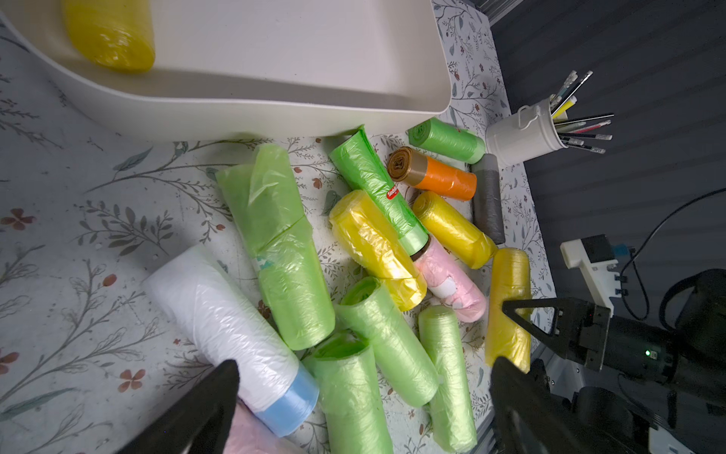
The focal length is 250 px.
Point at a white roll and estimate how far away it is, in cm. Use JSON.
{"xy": [219, 318], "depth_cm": 17.0}
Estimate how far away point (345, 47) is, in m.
0.32
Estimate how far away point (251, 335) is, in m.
0.18
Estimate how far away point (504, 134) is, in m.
0.49
